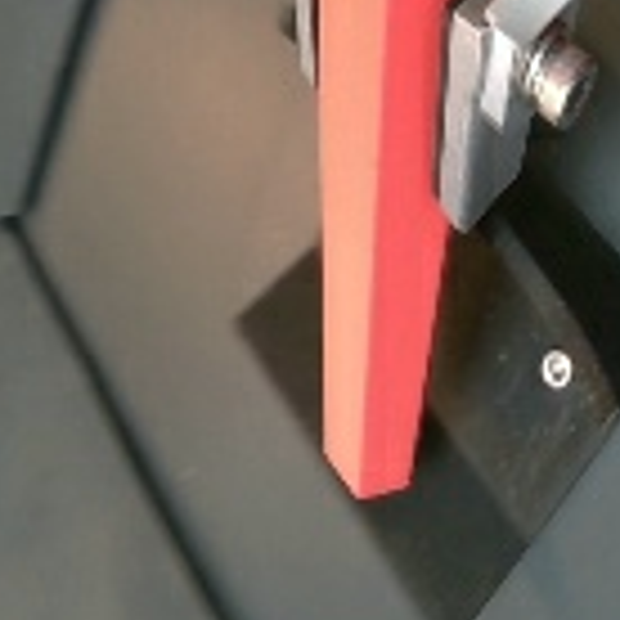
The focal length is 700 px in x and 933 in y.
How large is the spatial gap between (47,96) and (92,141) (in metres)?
0.033

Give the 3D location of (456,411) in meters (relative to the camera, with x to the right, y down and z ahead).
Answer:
(0.054, 0.028, 0.255)

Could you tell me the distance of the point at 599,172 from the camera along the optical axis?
0.218m

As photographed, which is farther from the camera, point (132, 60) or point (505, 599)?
point (132, 60)

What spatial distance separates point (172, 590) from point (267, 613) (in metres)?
0.049

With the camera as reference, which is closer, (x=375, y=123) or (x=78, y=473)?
(x=375, y=123)

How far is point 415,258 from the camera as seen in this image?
6.21 inches

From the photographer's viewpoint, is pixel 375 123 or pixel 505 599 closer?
pixel 375 123

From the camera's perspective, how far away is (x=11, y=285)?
0.420 metres

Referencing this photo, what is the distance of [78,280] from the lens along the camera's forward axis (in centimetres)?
40.5

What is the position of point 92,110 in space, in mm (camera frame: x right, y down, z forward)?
(-115, -80, 379)

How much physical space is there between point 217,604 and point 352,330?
0.718ft

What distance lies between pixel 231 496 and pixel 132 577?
60 millimetres

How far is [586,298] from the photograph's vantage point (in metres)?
0.181

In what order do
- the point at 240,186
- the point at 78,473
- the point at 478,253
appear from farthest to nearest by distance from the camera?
the point at 78,473
the point at 240,186
the point at 478,253

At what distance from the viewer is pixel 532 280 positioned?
0.580 ft

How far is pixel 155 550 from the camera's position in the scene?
1.190 ft

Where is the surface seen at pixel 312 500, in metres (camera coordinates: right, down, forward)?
(0.002, 0.062, 0.314)

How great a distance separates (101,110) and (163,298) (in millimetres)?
84

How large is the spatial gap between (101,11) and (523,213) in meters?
0.258

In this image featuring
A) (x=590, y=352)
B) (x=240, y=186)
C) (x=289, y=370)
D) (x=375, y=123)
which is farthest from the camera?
(x=240, y=186)

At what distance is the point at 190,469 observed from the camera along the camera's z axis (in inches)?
14.26

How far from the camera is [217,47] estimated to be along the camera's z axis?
0.317m
